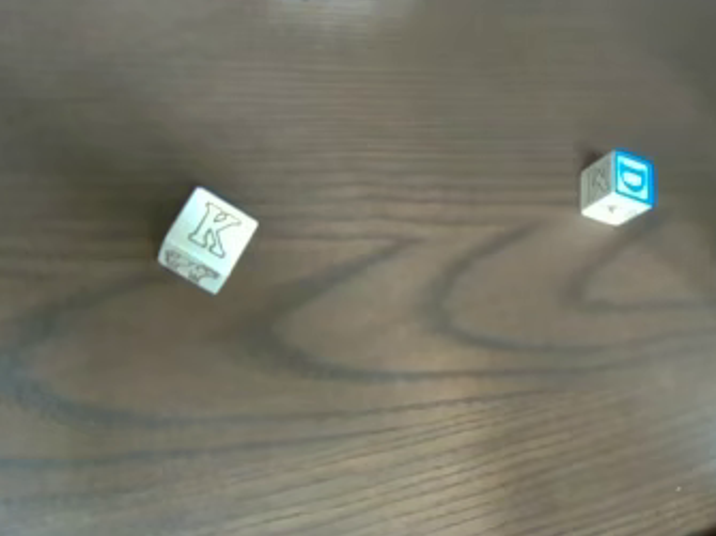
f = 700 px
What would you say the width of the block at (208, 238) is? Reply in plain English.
The true width of the block at (208, 238) is 3.0 cm.

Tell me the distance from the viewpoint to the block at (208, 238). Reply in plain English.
The estimated depth of the block at (208, 238) from the camera is 29.6 cm.

